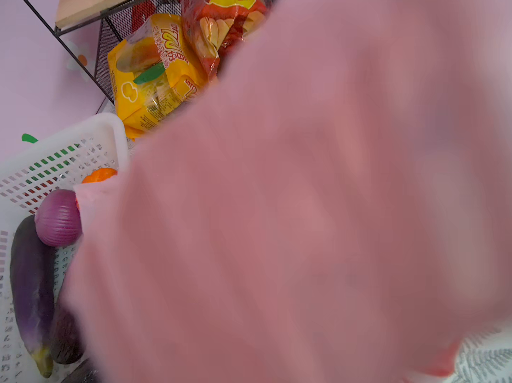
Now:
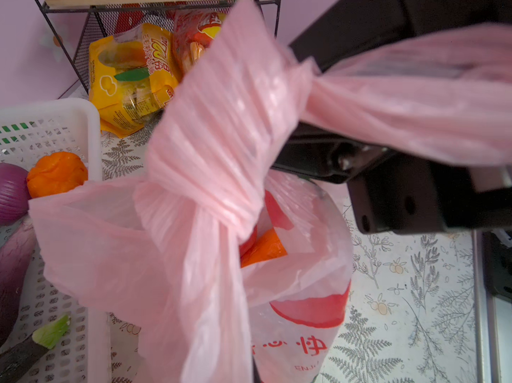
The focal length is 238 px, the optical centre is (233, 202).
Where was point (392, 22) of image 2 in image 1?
moved
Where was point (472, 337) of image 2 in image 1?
out of view
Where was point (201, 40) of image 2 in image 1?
[211, 13]
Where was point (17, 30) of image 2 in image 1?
[45, 61]
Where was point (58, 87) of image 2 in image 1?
[92, 105]
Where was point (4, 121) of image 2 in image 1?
[48, 151]
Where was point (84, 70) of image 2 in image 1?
[106, 83]
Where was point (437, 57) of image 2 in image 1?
out of view
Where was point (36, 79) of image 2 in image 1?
[71, 103]
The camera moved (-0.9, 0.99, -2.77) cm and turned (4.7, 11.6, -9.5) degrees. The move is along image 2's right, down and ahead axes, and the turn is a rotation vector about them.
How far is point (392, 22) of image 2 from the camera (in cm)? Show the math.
Same point in image 1: it moved, so can't triangulate
Depth ≈ 6.6 cm
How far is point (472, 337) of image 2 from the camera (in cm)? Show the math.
Same point in image 1: out of view, so can't triangulate
Depth ≈ 28.4 cm
